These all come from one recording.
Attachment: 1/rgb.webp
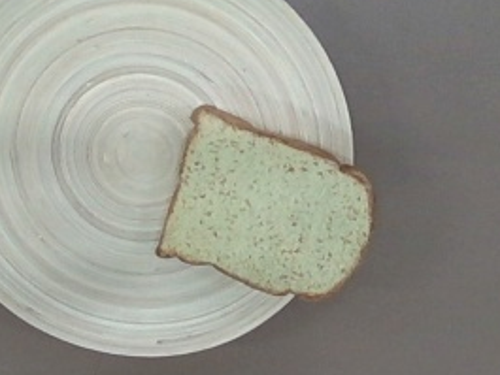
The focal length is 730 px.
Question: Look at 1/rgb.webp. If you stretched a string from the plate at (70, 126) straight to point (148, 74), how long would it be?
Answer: Approx. 2.7 in

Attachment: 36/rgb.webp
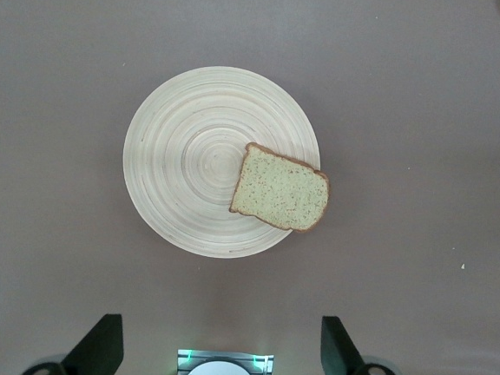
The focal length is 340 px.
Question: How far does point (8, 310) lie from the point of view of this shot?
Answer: Approx. 24.9 in

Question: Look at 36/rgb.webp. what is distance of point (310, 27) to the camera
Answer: Approx. 19.2 in

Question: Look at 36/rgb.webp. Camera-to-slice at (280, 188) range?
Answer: Approx. 20.2 in

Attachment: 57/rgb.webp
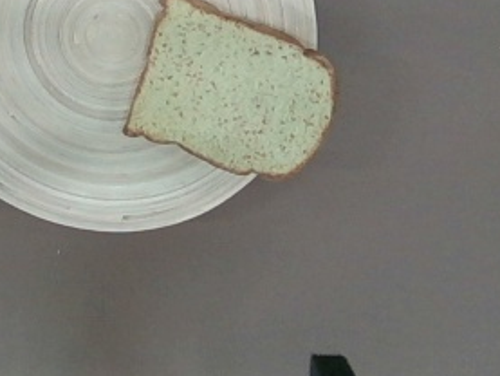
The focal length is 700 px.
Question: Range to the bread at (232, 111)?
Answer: Approx. 20.1 in

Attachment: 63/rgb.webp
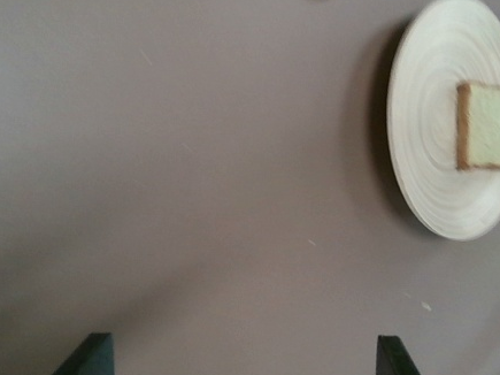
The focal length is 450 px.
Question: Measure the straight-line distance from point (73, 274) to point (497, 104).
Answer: Approx. 21.0 in

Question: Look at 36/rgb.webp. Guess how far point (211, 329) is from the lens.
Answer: Approx. 25.8 in

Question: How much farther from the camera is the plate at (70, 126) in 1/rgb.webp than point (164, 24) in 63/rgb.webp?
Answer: 7.4 in

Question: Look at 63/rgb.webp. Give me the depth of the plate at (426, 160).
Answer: Approx. 20.3 in

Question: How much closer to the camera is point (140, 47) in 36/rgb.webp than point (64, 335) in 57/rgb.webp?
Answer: 6.0 in

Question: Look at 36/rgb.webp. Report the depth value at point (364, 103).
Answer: Approx. 20.5 in

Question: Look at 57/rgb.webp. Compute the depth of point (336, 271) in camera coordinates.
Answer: Approx. 25.5 in

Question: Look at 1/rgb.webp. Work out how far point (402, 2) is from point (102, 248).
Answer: Approx. 11.1 in

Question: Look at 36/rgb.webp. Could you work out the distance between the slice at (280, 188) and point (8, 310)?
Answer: Approx. 22.7 in

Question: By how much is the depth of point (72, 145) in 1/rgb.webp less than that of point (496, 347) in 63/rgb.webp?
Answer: 6.6 in

